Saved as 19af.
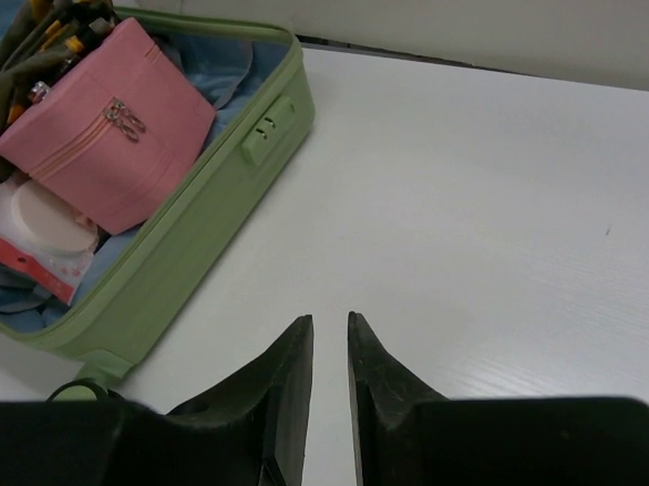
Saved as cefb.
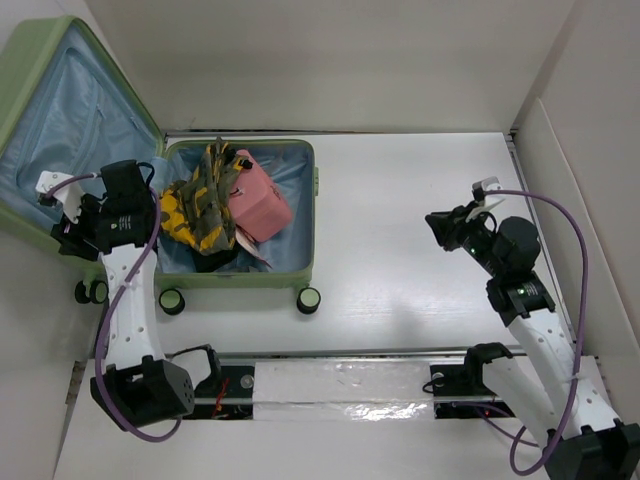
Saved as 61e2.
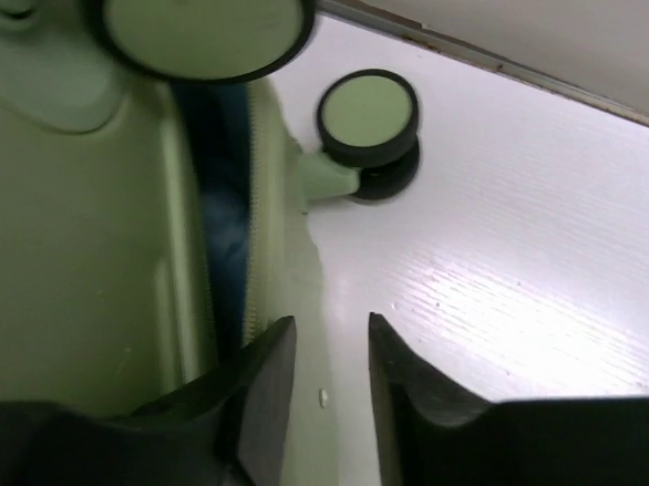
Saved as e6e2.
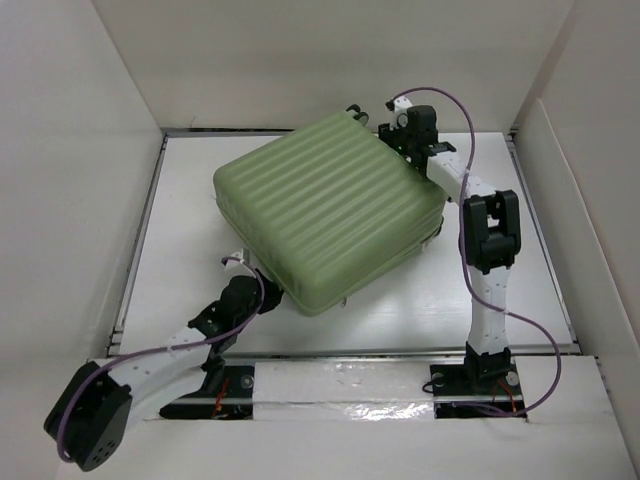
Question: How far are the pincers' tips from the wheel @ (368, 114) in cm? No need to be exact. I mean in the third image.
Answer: 13

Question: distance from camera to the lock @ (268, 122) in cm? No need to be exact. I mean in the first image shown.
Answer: 45

